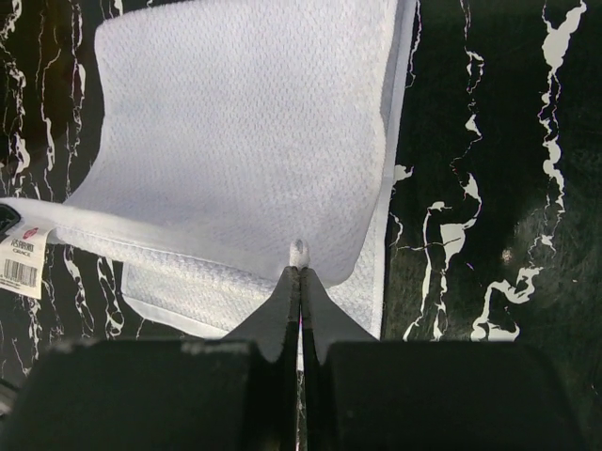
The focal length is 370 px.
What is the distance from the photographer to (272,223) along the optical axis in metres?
0.215

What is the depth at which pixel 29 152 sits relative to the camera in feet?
1.276

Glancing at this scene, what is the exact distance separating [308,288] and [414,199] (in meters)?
0.121

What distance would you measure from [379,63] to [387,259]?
11.3 centimetres

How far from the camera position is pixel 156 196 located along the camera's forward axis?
0.266m

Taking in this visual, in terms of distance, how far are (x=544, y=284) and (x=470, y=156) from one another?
0.077 m

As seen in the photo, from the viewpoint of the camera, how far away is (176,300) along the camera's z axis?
1.022ft

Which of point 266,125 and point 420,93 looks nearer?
point 420,93

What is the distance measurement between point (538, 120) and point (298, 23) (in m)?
0.143

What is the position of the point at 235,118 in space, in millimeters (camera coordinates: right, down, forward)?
(-47, -75, 248)

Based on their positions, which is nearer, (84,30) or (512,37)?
(512,37)

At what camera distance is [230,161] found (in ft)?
0.816

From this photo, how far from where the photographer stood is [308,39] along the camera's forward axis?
0.217m

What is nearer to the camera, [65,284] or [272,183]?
[272,183]

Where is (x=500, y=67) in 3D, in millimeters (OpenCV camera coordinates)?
(101, -84, 188)

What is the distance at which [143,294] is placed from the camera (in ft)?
1.083

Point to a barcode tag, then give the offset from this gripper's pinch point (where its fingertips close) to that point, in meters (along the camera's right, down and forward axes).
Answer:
(21,252), offset (-0.169, -0.006, 0.070)

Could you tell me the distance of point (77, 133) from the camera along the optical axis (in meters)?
0.349
